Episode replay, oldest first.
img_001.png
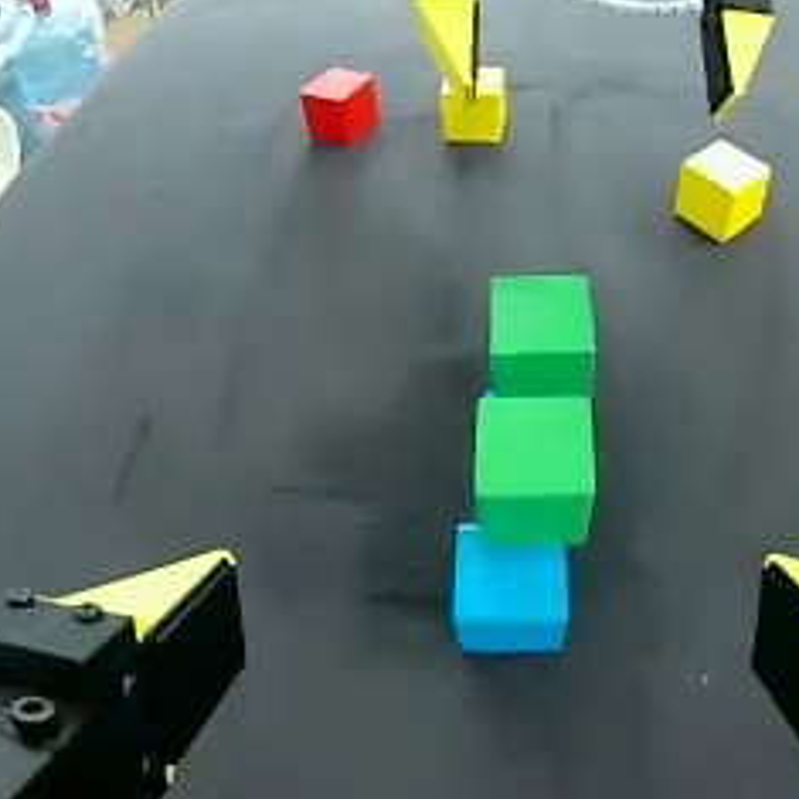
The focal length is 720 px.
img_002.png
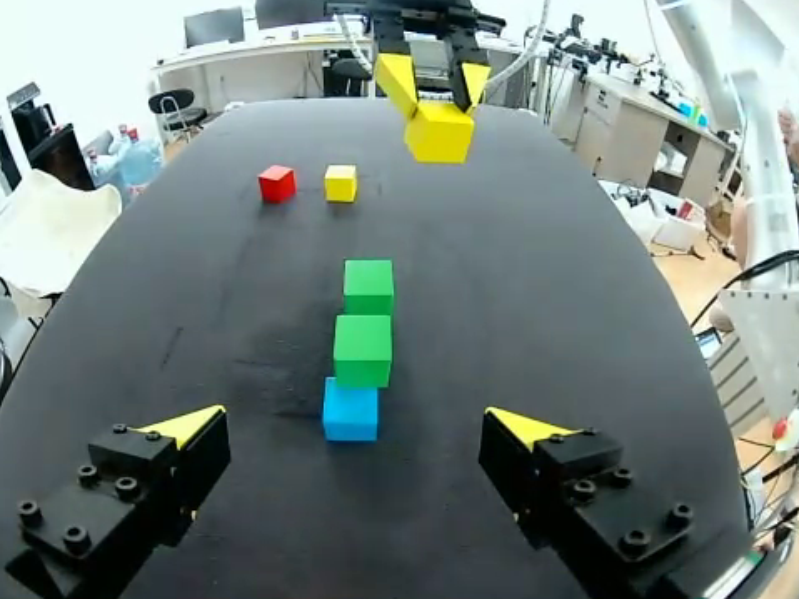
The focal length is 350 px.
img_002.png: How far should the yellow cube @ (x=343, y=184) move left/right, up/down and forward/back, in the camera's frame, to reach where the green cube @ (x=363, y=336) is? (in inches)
0.7 to the right, 5.4 down and 7.2 back
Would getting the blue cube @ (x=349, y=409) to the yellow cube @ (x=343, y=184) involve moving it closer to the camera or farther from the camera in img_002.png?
farther
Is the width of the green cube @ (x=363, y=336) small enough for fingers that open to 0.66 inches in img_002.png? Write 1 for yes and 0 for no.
0
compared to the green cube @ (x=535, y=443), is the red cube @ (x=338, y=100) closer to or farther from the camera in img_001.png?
farther
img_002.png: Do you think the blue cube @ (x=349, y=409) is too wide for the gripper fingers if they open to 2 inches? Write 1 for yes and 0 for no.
0
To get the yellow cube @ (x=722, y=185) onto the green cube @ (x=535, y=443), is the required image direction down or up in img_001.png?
down
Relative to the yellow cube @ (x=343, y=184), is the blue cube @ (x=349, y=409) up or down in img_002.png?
down
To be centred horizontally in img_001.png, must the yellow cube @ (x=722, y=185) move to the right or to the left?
left
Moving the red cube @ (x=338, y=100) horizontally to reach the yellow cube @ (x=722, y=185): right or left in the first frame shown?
right
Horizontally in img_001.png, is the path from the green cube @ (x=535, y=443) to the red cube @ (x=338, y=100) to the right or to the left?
left
